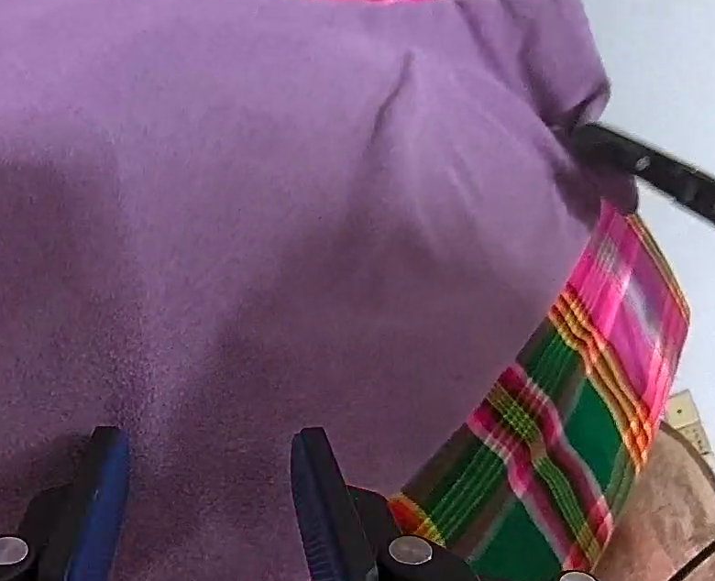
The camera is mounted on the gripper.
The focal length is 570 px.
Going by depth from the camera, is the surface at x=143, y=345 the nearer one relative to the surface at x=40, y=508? no
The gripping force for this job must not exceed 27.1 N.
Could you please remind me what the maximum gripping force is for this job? 27.1 N at most
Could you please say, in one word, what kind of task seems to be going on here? Hanging
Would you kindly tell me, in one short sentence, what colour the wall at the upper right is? The wall is a pale bluish white.
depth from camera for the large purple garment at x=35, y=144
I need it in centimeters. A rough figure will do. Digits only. 13
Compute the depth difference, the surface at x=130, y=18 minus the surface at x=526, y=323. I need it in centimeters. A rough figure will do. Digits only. -5
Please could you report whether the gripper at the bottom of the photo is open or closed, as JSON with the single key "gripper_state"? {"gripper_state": "open"}
